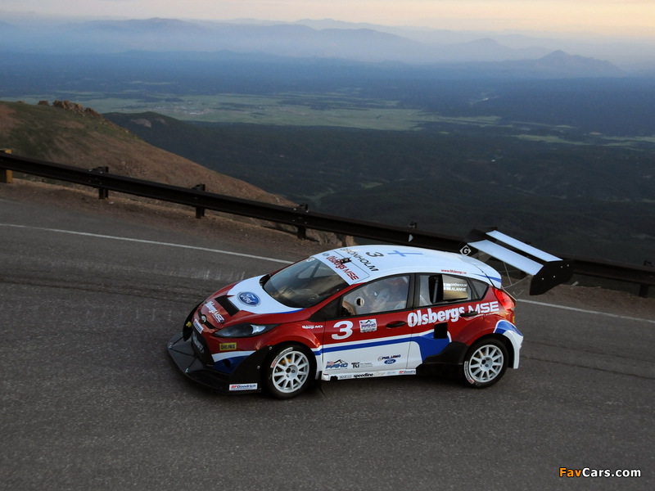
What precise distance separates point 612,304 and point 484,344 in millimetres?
5764

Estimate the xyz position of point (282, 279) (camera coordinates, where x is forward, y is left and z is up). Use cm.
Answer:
(820, 53, -40)

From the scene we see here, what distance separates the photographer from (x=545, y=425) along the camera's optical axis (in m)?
7.43

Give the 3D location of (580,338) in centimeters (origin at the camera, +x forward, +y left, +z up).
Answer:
(1031, -371, -136)

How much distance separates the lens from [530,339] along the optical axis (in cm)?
1005

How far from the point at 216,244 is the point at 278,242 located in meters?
1.51

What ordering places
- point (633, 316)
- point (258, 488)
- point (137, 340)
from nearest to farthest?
point (258, 488) < point (137, 340) < point (633, 316)

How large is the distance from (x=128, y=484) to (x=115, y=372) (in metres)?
2.14

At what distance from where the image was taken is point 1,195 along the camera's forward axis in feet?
51.0

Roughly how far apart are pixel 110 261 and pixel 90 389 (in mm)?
4753

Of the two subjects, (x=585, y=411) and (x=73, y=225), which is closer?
(x=585, y=411)

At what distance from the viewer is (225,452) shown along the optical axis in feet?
20.3

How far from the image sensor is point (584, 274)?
13.1 meters

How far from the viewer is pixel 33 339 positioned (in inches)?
322

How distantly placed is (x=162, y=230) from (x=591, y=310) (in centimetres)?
822

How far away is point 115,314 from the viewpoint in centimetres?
922

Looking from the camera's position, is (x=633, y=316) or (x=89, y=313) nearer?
(x=89, y=313)

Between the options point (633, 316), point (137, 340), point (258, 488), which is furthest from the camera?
point (633, 316)

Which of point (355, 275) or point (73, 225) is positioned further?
point (73, 225)

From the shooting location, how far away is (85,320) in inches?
350

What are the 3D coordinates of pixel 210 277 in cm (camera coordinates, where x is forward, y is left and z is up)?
(1134, 188, -52)

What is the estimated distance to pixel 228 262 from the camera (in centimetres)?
1235

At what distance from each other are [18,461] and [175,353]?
222 centimetres
